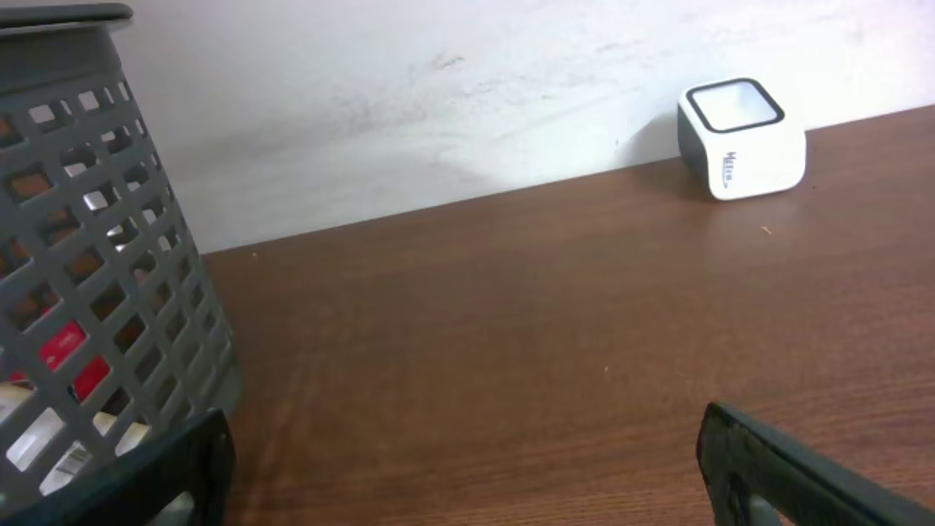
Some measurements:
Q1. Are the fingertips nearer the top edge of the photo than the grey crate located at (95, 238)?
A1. no

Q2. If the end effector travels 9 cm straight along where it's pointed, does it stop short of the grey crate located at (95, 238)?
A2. yes

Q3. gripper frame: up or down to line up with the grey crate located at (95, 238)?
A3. down

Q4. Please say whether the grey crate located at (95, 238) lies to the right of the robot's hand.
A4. no

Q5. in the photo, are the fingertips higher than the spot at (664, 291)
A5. no

